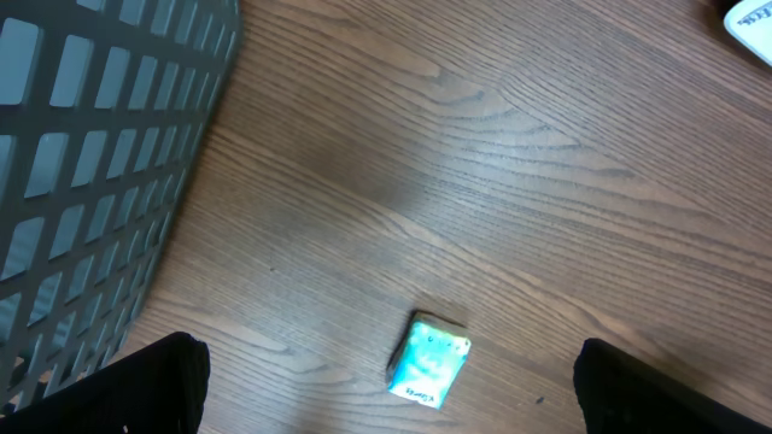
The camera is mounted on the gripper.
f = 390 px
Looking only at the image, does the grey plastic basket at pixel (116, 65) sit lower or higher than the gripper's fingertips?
Higher

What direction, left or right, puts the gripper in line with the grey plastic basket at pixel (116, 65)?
Left

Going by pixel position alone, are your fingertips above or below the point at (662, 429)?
Above

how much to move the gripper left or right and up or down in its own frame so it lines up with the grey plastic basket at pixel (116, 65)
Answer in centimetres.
11.1cm left, 5.8cm up

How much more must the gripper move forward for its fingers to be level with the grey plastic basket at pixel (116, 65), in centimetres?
About 9.9cm

